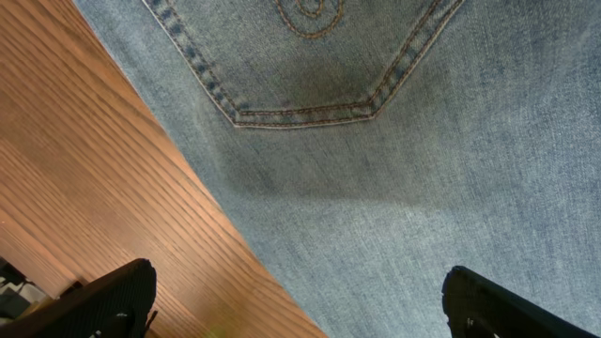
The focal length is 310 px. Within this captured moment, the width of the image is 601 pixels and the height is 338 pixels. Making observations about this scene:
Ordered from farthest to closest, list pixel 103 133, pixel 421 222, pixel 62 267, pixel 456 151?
pixel 62 267
pixel 103 133
pixel 421 222
pixel 456 151

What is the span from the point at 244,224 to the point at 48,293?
263 mm

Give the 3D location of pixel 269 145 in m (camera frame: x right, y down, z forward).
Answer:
(-0.017, -0.013, 0.167)

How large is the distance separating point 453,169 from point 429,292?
0.284 ft

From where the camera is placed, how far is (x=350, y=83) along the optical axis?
0.142m

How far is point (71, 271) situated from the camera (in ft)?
0.929

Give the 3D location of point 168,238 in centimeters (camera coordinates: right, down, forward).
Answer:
(-10.1, 5.2, 23.1)

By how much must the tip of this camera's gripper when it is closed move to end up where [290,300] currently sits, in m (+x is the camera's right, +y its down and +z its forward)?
(-0.007, 0.065, 0.134)

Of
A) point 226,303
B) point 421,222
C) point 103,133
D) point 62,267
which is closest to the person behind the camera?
point 421,222

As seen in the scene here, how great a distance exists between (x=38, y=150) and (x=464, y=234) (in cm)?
29.7

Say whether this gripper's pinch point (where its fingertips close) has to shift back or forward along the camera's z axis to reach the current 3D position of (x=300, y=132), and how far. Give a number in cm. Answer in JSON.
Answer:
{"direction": "forward", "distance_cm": 6.4}

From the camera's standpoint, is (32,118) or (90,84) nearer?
(90,84)

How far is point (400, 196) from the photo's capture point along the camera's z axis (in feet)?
0.548

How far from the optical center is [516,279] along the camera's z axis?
17.5cm

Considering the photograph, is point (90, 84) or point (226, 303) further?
point (226, 303)

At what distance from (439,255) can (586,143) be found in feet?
0.295

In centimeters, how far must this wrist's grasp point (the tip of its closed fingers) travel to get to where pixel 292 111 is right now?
8.7

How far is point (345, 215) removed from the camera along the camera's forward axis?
180mm

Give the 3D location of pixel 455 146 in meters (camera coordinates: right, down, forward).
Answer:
(0.075, -0.011, 0.148)

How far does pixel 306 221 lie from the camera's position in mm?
189

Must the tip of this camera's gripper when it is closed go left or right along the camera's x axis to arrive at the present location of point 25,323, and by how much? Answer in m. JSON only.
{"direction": "left", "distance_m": 0.050}

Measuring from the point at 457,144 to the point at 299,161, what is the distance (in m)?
0.080

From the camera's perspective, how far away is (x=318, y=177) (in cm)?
17.1

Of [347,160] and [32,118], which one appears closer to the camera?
[347,160]

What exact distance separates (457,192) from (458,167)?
1.5 cm

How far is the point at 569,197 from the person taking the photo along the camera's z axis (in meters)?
0.148

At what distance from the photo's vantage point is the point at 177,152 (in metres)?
0.195
